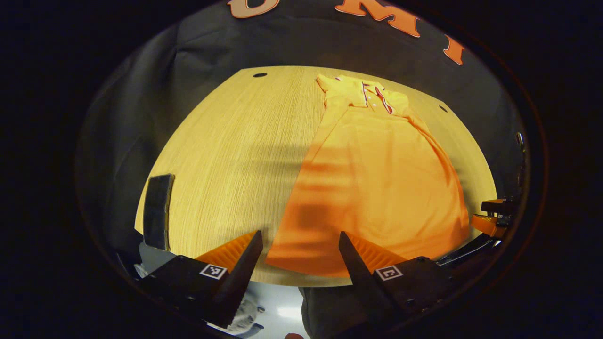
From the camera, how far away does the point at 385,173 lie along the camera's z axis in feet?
0.706

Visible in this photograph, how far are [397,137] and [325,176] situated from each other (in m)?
0.202

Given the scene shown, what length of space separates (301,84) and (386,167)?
0.376 meters

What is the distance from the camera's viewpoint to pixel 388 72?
0.464m

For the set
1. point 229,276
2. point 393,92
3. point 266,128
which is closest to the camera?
point 229,276

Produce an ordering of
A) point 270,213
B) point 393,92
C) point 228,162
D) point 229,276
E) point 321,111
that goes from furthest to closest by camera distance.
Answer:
1. point 393,92
2. point 321,111
3. point 228,162
4. point 270,213
5. point 229,276

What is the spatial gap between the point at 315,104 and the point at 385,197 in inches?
10.78

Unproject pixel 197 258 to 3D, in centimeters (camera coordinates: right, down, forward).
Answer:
(-7.8, 7.3, 7.6)

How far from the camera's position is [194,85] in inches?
19.63

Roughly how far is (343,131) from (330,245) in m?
0.221

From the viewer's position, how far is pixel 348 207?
18.5cm

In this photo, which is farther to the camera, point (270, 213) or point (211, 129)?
point (211, 129)

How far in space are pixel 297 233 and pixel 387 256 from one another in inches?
4.23

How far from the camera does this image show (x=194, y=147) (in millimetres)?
239

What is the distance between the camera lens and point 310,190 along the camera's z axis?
19.9 centimetres

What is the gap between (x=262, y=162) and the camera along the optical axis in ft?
0.733

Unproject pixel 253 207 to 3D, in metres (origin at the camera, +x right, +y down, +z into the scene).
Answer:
(-0.062, 0.051, 0.184)

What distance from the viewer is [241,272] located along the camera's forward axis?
0.077 meters

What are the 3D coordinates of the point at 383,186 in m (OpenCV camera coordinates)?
(0.124, 0.023, 0.202)

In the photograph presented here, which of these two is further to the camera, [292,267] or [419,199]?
[419,199]

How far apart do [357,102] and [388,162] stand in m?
0.207

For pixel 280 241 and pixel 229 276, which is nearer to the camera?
pixel 229 276

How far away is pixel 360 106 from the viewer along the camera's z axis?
32.4cm
